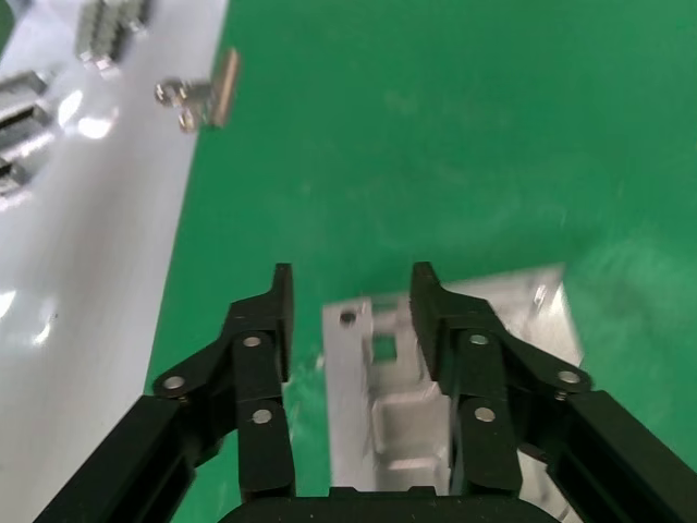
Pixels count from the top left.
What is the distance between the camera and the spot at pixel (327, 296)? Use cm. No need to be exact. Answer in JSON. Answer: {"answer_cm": 27}
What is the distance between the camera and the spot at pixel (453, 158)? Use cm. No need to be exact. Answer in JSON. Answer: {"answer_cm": 28}
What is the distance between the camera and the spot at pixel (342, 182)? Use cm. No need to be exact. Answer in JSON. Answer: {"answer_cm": 30}
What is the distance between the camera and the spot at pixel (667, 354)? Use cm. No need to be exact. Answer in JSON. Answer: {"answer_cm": 22}
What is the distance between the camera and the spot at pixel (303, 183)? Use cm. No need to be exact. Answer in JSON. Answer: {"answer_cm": 30}
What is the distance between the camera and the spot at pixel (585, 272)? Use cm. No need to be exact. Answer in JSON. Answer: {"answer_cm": 24}
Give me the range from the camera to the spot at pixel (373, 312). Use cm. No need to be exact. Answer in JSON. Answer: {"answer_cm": 24}
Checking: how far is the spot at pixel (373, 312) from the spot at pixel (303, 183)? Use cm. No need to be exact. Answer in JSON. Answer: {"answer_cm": 11}
